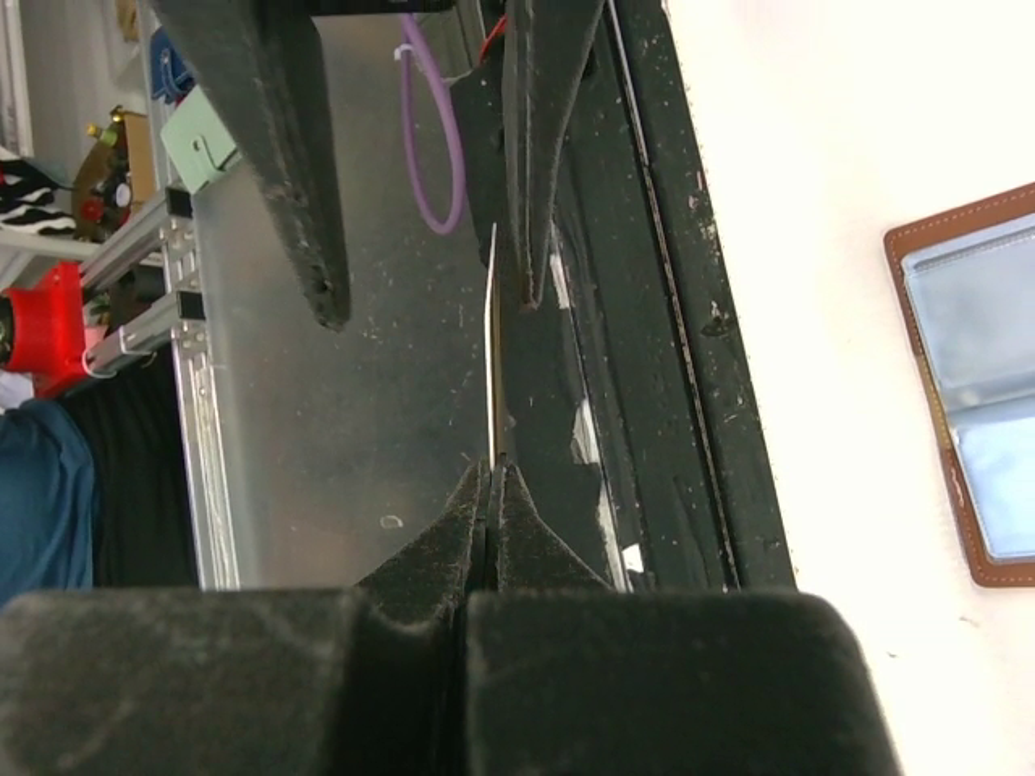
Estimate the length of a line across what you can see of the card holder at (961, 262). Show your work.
Actual size ≈ 13.7 cm
Opposite edges: (959, 207), (959, 532)
Apparent size = 532 − 207 = 325 px
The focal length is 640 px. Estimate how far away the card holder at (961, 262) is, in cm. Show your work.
Depth = focal length × actual size ÷ apparent size = 640 × 13.7 ÷ 325 = 27.0 cm
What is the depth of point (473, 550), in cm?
9.2
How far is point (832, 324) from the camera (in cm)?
30.3
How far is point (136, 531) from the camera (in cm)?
82.7
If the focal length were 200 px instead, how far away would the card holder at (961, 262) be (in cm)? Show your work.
Depth = focal length × actual size ÷ apparent size = 200 × 13.7 ÷ 325 = 8.4 cm
